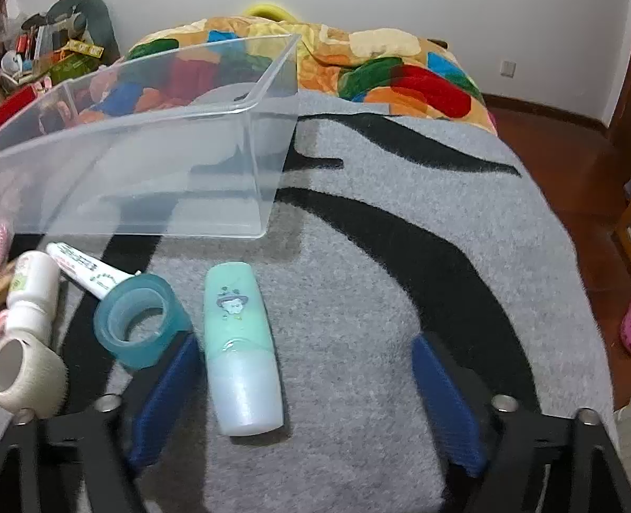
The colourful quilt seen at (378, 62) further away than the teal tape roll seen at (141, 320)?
yes

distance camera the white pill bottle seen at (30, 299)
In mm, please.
Approximately 110 millimetres.

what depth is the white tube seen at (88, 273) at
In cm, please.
Its depth is about 13.5 centimetres.

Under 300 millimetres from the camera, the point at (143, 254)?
yes

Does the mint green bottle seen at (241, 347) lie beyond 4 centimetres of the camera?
yes

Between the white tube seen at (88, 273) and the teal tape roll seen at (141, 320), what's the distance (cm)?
4.1 centimetres

